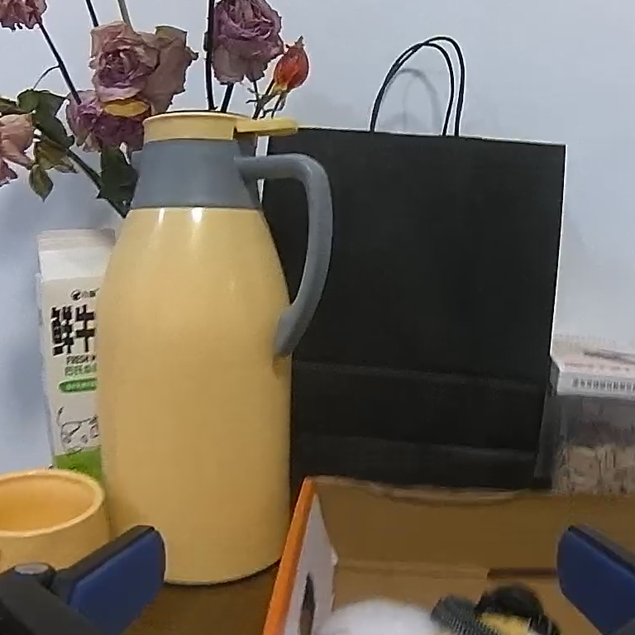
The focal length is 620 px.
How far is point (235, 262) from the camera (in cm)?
37.0
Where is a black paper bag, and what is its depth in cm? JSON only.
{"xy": [423, 354], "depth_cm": 51.5}
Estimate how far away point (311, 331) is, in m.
0.521
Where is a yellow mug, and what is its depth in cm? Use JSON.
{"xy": [37, 511], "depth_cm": 36.8}
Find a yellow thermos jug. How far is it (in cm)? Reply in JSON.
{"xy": [198, 324], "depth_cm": 36.0}
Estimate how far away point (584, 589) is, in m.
0.123
